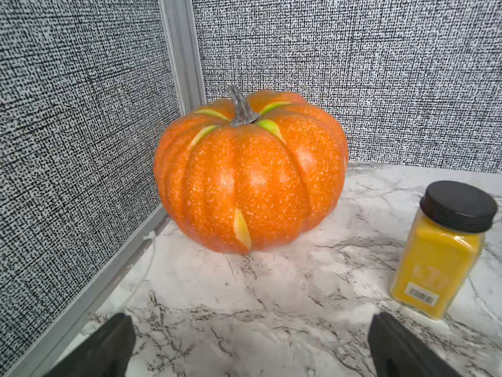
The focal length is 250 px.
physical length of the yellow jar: 105mm
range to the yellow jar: 171mm
